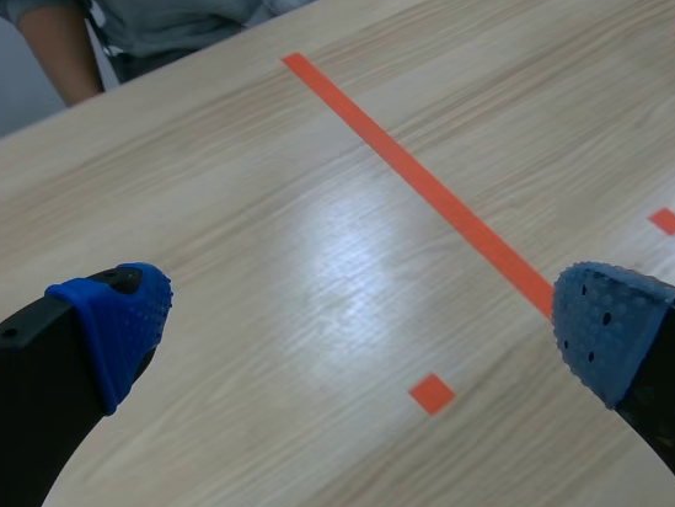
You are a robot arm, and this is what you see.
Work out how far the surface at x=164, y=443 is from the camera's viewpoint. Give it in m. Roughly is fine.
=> 0.27
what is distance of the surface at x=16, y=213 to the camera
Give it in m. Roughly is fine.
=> 0.36
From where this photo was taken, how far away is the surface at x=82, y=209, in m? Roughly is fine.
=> 0.36
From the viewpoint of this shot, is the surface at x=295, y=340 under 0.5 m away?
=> yes
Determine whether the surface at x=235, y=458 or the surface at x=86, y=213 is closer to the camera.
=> surface at x=235, y=458
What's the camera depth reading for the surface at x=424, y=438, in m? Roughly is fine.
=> 0.27
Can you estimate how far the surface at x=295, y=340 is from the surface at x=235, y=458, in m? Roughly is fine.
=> 0.08
